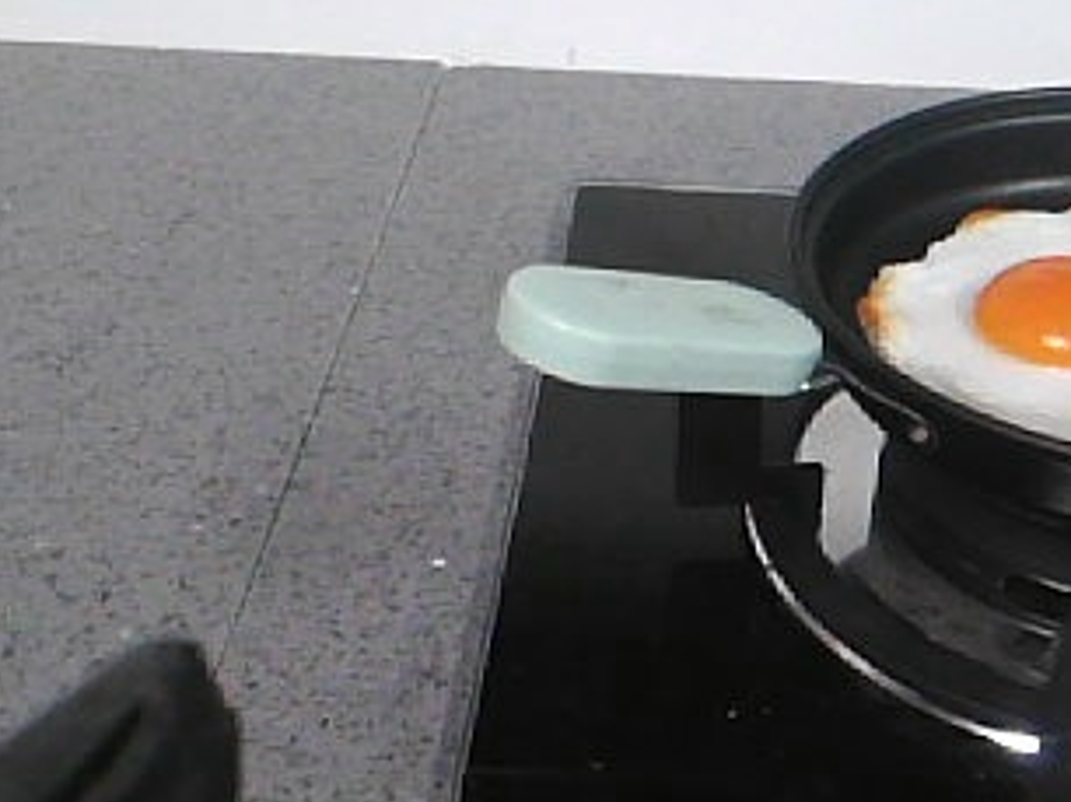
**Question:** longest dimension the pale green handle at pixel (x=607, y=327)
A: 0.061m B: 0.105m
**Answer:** A

